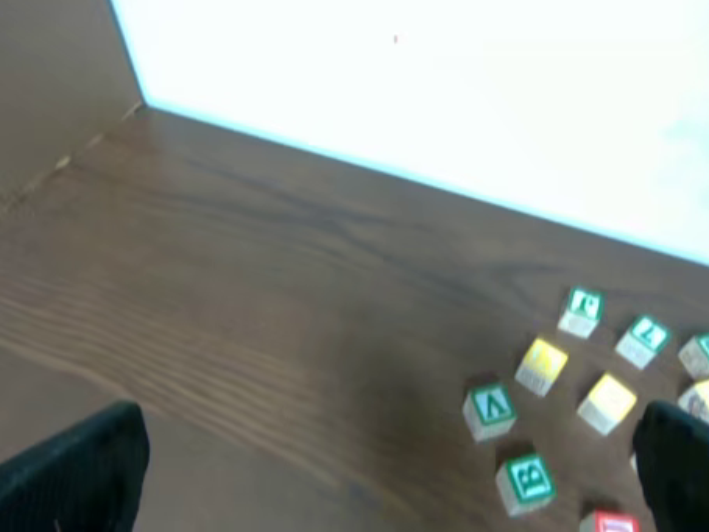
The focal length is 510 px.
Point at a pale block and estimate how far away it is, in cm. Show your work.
Location: (544, 361)
Endpoints: (528, 387), (553, 346)
Apparent size = √((553 - 528)² + (387 - 346)²) = 48 px
True size ≈ 4.1 cm
Depth = focal length × true size / apparent size = 510 × 4.1 / 48 = 43.6 cm
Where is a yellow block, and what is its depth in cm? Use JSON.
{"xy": [613, 398], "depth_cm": 40.8}
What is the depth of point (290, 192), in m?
0.586
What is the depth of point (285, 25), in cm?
53.2
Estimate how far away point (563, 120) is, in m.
0.497
